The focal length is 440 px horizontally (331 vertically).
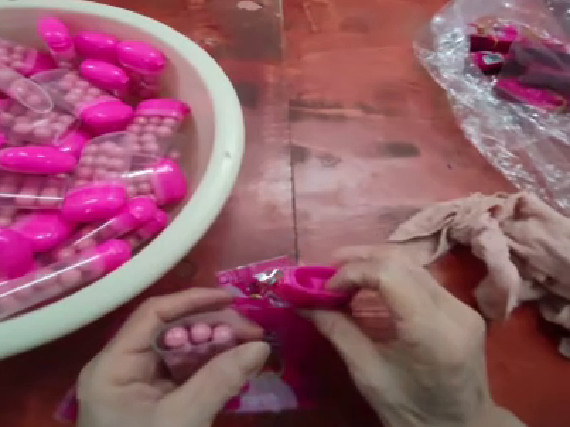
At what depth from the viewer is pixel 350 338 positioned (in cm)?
24.4

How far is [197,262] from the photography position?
1.082ft

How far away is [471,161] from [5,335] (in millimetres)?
347

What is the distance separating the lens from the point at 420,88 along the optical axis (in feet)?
1.32

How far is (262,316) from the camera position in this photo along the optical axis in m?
0.32

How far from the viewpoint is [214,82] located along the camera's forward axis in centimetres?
26.7

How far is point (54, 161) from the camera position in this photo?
10.08 inches

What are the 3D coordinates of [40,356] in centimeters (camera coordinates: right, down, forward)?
(-14.1, 10.3, 29.5)

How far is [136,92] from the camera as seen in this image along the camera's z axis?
1.047 feet

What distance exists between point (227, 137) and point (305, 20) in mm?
271

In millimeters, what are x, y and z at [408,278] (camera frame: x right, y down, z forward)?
(54, 34, 217)

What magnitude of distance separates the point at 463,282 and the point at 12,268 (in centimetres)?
28.6

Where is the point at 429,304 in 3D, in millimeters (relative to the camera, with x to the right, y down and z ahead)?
(61, 47, 212)

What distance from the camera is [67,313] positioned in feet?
0.72

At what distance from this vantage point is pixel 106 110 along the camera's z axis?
0.947 ft
